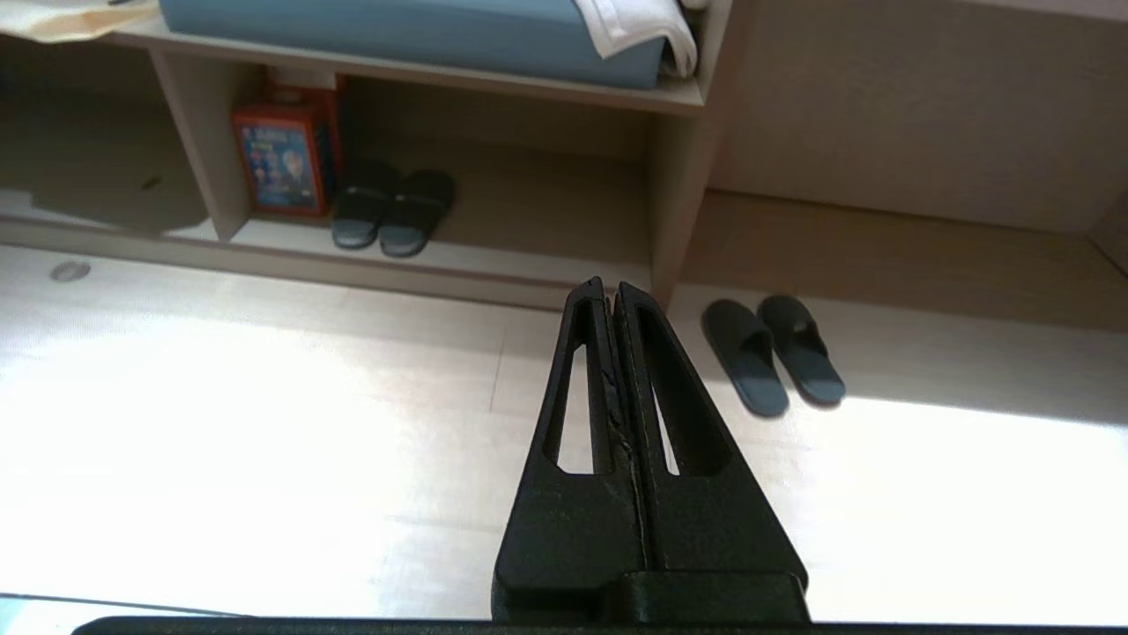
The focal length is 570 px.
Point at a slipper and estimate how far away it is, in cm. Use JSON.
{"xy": [738, 336], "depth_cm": 102.0}
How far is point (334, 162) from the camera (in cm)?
112.3
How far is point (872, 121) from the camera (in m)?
1.311
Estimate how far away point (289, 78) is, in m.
1.044
